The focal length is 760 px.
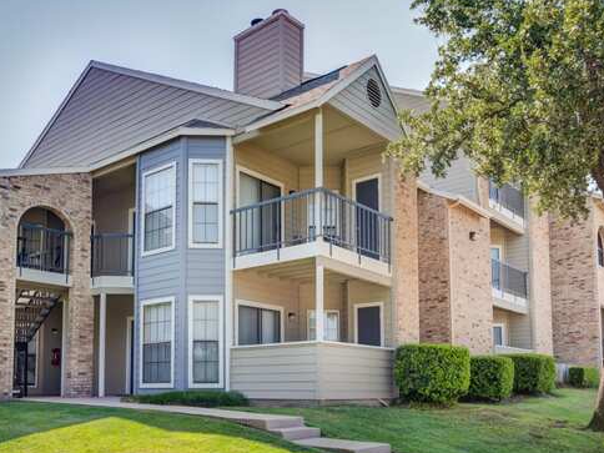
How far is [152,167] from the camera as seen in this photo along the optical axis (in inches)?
662

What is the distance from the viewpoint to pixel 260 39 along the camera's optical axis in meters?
19.6

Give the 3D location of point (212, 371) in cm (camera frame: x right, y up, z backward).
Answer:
(-181, -293, -1530)

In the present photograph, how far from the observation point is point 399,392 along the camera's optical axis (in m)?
16.0

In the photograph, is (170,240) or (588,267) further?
(588,267)

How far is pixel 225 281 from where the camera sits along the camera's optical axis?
15.7m

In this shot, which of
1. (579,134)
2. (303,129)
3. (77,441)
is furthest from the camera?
(303,129)

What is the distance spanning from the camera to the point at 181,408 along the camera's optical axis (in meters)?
12.8

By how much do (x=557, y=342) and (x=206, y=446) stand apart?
22294 mm

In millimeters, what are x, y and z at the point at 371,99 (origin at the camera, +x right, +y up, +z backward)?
(1468, 2703, -16173)

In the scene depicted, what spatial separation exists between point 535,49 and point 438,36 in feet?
10.3

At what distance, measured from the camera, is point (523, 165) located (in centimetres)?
1478

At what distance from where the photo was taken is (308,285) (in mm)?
17902

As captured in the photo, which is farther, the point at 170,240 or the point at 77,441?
the point at 170,240

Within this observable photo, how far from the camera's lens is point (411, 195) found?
58.1 feet

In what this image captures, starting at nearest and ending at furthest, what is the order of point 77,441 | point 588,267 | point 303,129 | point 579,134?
point 77,441, point 579,134, point 303,129, point 588,267

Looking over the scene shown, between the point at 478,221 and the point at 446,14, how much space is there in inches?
314

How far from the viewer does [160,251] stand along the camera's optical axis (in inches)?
639

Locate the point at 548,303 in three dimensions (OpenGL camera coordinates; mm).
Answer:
(8948, -2812, -27866)

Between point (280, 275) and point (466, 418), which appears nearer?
point (466, 418)

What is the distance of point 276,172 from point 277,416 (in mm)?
7335

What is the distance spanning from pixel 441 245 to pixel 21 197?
1034cm

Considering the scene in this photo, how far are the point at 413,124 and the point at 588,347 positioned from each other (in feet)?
51.6
